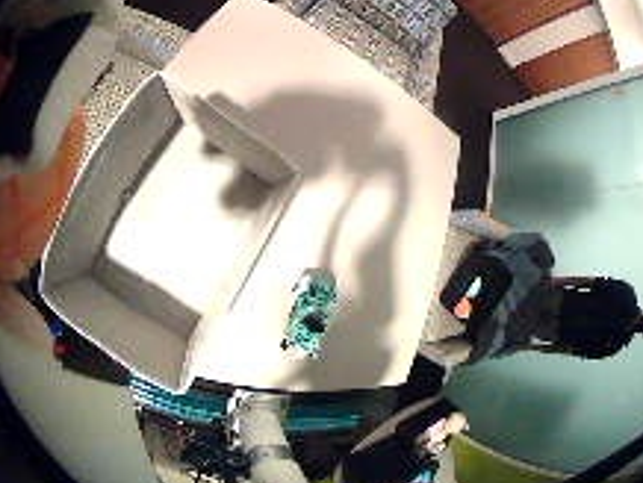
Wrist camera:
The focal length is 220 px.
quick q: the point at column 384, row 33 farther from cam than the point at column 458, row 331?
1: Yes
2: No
2
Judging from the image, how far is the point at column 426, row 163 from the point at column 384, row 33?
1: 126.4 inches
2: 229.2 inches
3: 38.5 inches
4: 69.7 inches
3
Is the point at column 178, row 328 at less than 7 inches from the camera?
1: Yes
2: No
2
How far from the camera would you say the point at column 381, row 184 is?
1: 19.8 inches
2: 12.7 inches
1
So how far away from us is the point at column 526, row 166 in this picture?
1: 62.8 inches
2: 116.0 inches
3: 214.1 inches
1
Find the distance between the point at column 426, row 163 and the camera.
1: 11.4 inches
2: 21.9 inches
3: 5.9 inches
2
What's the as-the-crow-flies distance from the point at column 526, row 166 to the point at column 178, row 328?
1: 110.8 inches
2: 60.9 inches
1
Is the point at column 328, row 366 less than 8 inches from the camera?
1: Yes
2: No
2
